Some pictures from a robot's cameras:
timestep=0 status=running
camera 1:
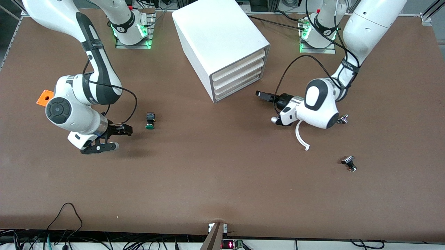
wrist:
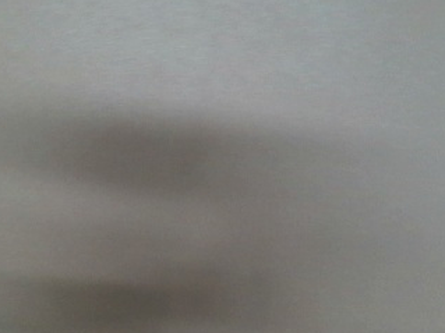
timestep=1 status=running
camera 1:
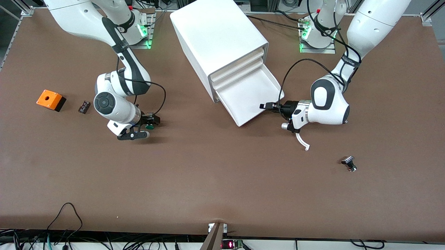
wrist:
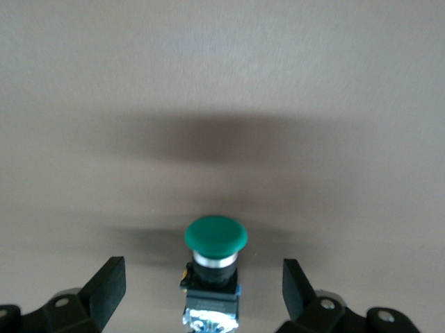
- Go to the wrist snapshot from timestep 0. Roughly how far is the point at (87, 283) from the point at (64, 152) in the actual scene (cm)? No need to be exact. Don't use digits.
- seven centimetres
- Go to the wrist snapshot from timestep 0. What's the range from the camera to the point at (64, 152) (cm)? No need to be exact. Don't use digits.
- twenty-six centimetres
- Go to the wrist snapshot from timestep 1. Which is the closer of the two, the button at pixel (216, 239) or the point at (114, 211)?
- the button at pixel (216, 239)
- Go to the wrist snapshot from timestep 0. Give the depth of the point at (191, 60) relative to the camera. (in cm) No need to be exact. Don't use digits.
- twenty-six centimetres
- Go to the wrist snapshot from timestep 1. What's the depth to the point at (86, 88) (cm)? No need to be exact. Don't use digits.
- seventeen centimetres
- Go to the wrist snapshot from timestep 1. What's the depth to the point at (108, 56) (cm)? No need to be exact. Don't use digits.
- sixteen centimetres
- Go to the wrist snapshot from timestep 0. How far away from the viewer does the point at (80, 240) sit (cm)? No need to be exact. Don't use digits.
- twenty-seven centimetres
